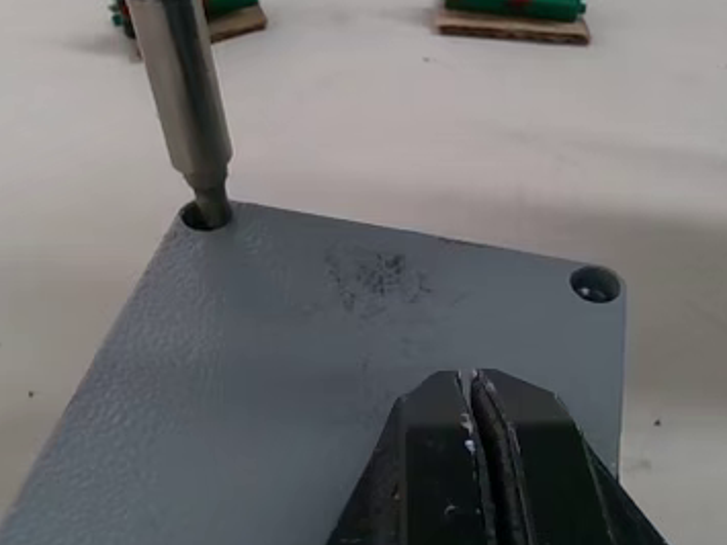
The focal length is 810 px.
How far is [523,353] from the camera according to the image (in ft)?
0.38

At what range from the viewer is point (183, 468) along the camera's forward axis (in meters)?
0.10

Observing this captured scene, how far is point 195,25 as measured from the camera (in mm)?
108

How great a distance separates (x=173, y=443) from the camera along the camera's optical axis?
0.10 meters

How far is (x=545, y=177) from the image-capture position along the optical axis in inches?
8.85

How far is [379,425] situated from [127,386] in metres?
0.03

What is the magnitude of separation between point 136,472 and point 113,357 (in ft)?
0.06

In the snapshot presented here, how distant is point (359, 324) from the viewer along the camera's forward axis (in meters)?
0.12

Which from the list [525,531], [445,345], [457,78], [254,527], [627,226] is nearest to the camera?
[525,531]

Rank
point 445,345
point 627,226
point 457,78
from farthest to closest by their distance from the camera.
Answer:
point 457,78 → point 627,226 → point 445,345

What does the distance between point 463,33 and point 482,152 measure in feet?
0.20

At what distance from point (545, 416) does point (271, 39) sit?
8.26 inches

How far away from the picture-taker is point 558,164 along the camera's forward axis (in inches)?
9.00

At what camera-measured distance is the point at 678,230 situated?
21.3cm

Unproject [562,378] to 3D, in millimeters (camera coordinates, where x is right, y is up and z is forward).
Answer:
(28, -15, 111)

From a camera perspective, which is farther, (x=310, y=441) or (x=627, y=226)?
(x=627, y=226)

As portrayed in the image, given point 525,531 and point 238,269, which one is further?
point 238,269

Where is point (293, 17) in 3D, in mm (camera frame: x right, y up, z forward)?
(-23, 84, 274)

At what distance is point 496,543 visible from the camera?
0.213 ft

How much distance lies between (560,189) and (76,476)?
0.523ft

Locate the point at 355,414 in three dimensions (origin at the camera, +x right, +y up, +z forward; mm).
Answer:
(-1, -19, 106)
